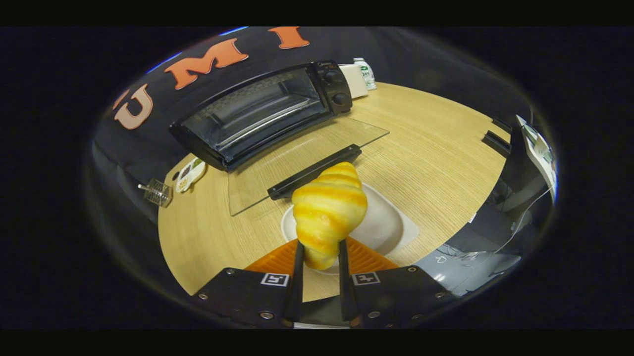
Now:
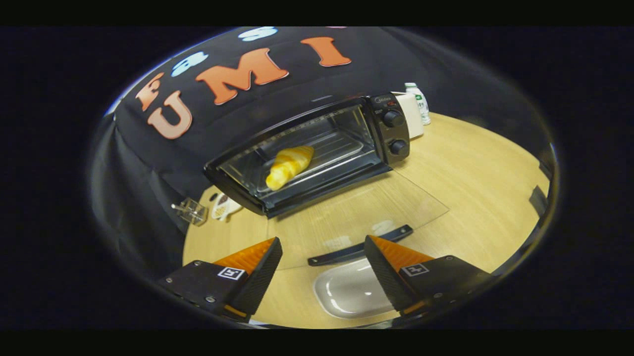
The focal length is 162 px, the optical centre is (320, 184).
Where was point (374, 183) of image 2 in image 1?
[323, 128]
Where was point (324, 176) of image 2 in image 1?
[277, 125]
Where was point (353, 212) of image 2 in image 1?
[306, 151]
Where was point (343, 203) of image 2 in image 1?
[295, 147]
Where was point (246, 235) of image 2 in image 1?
[210, 197]
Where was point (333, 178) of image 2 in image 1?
[285, 127]
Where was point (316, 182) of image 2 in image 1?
[270, 131]
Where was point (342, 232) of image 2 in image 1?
[298, 167]
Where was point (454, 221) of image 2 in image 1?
[400, 148]
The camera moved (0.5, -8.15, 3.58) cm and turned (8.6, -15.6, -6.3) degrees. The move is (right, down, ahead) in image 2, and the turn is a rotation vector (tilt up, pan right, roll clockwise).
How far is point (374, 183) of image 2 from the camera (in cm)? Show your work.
In image 1: (323, 128)
Lens distortion: too large to triangulate
Depth ~ 31.5 cm
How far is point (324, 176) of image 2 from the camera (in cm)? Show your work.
In image 1: (277, 125)
Lens distortion: too large to triangulate
Depth ~ 32.0 cm
